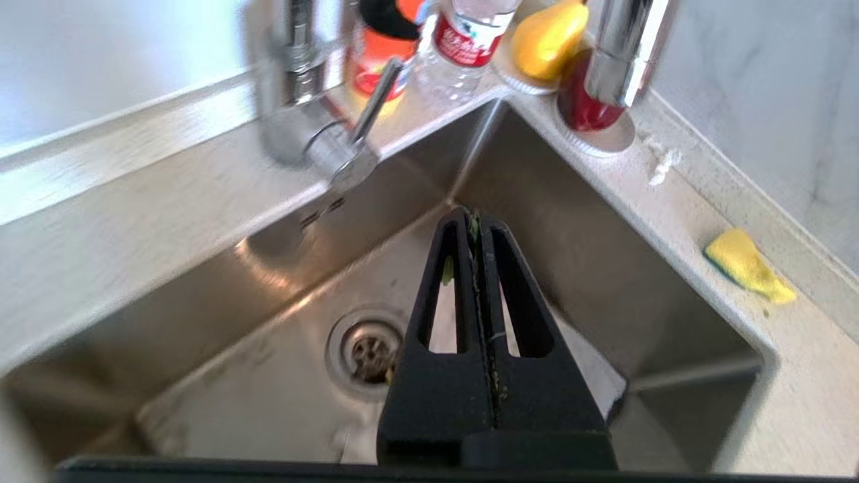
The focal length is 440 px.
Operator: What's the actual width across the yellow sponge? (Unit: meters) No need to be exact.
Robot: 0.04
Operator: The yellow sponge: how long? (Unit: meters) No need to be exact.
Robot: 0.09
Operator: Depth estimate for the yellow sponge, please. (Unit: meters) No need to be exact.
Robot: 0.45
